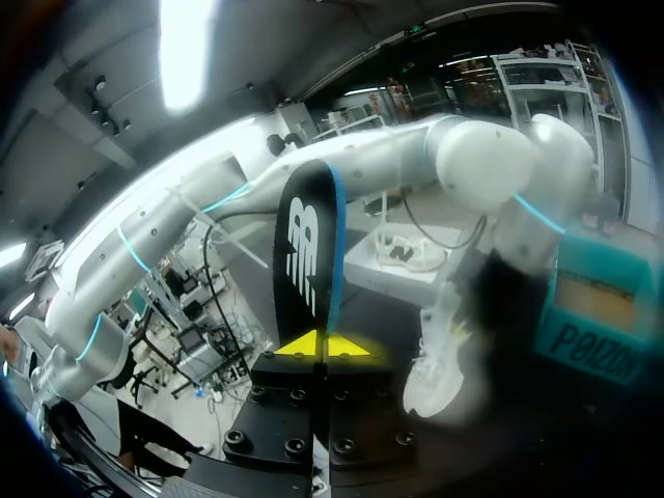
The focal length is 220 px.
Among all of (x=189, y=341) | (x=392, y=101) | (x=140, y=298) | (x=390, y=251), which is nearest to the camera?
(x=390, y=251)

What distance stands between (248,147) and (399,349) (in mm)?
4845

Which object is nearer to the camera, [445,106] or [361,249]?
[361,249]

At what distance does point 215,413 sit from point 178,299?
7.221ft

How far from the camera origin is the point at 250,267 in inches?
55.20

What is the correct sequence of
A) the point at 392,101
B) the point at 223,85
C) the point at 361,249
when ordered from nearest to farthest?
the point at 361,249, the point at 392,101, the point at 223,85

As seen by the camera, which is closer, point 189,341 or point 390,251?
point 390,251

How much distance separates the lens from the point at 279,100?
14.003ft

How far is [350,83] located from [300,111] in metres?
1.427

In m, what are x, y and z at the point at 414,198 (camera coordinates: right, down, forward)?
(1.398, -0.834, 3.183)

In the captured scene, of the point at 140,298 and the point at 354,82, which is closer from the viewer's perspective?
the point at 140,298

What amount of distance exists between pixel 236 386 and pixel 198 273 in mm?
2666

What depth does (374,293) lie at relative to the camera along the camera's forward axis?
2.400 feet

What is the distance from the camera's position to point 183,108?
3.000m

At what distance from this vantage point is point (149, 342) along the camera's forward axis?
1346 mm

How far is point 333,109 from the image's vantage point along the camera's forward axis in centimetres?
441.4

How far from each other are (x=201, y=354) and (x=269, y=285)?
119.8 centimetres

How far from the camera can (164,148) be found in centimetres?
324.3

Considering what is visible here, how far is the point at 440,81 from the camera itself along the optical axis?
296.4cm

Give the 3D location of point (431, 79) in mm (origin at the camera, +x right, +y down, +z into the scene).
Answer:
(2196, -3585, 3098)

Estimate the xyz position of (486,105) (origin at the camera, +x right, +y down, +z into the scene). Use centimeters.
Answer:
(295.6, -269.5, 251.5)

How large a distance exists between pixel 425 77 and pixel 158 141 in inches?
225.42

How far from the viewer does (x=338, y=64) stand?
121.36 inches
